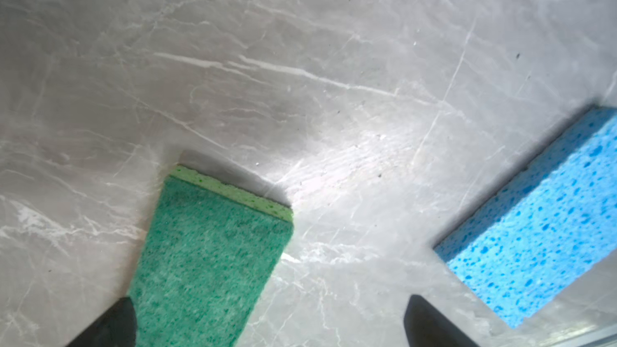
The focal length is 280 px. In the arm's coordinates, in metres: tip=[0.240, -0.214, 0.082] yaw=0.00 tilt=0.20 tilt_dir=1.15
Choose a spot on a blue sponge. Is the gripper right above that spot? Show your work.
Blue sponge: at (595, 187)
Where the gripper would land: (264, 230)
Gap right in the picture ~ 0.187 m
Gap up in the picture ~ 0.013 m
Picture right, in the arm's axes = (cos(yaw), sin(yaw)) = (cos(0.00), sin(0.00)) = (1.000, 0.000)
Picture up, in the arm's axes = (-sin(yaw), cos(yaw)) = (0.000, 1.000)
Move = gap right * picture right + gap up * picture up = 0.187 * (1.000, 0.000) + 0.013 * (0.000, 1.000) = (0.187, 0.013) m
Target = tip + move = (0.240, -0.214) + (0.187, 0.013) = (0.427, -0.201) m
Distance to move = sqrt(0.187**2 + 0.013**2) = 0.187 m
Lined up (within 0.02 m)? 0.187 >= 0.02, so no
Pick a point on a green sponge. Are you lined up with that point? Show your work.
Green sponge: at (219, 235)
Where the gripper would land: (264, 230)
Gap right in the picture ~ -0.024 m
Gap up in the picture ~ -0.003 m
Picture right, in the arm's axes = (cos(yaw), sin(yaw)) = (cos(0.00), sin(0.00)) = (1.000, 0.000)
Picture up, in the arm's axes = (-sin(yaw), cos(yaw)) = (0.000, 1.000)
Move = gap right * picture right + gap up * picture up = -0.024 * (1.000, 0.000) + (-0.003) * (0.000, 1.000) = (-0.024, -0.003) m
Target = tip + move = (0.240, -0.214) + (-0.024, -0.003) = (0.216, -0.217) m
Distance to move = sqrt((-0.024)**2 + (-0.003)**2) = 0.024 m
Lined up (within 0.02 m)? 0.024 >= 0.02, so no
